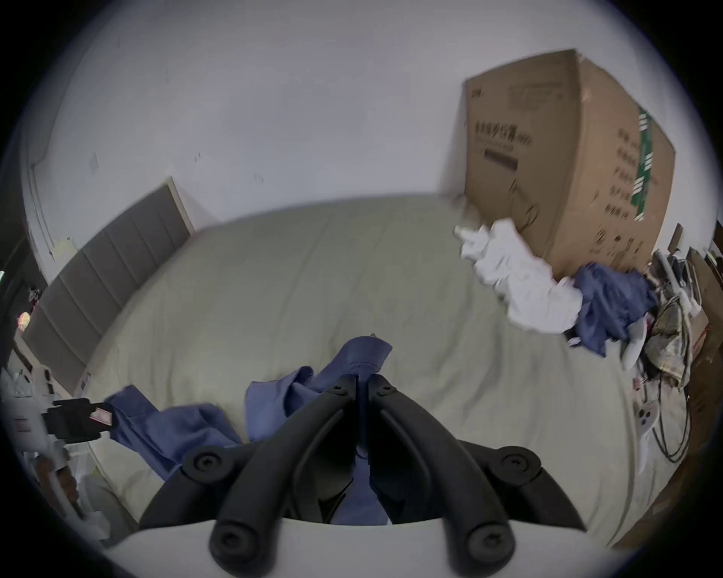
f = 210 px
Q1. what is distance of the point at 308,343 to the camera
Report lengths in cm. Answer in JSON.
A1. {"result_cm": 34.3}

Q2. How far does the camera sit from the point at 435,122 (cm)? Answer in JSON.
A2. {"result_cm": 64.1}

Q3. Estimate the camera's range to the point at 430,255. Report lengths in cm. Answer in JSON.
A3. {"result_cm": 48.4}

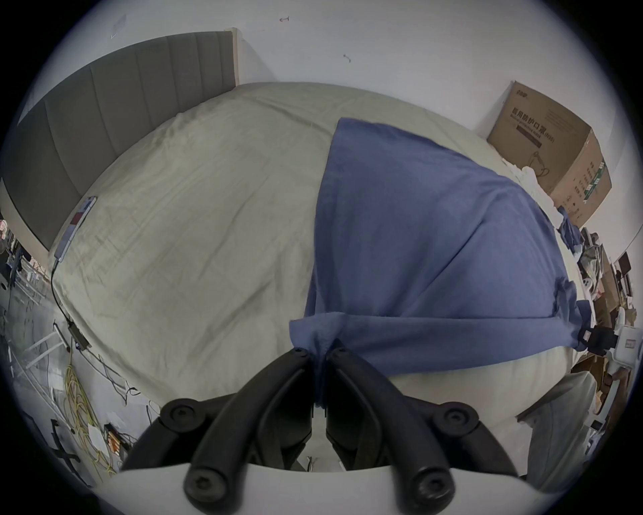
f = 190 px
Q4. what is distance of the point at 419,185 to the camera
Report lengths in cm. Answer in JSON.
A4. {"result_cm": 23.5}

Q5. How far does the camera sit from the point at 199,174 (cm)? Answer in JSON.
A5. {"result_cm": 21.0}

Q6. Estimate the camera's range to the point at 185,205. Report lengths in cm. Answer in JSON.
A6. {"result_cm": 18.0}

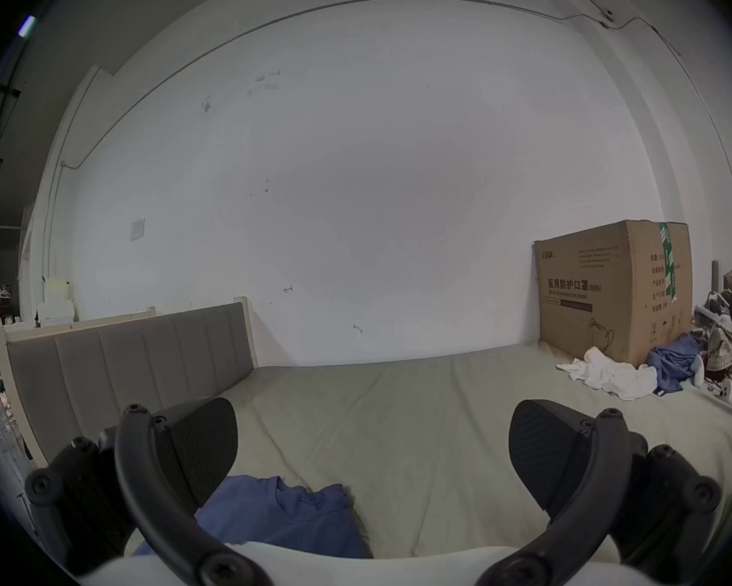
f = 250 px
Q7. what is distance of the point at 390,289 to the camera
Report lengths in cm. Answer in JSON.
A7. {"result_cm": 114.3}

Q8. How far does the camera sit from the point at 546,276 (cm)? Answer in JSON.
A8. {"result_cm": 94.9}

Q9. Estimate the camera's range to the point at 382,150. Report lengths in cm. Answer in JSON.
A9. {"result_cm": 109.9}

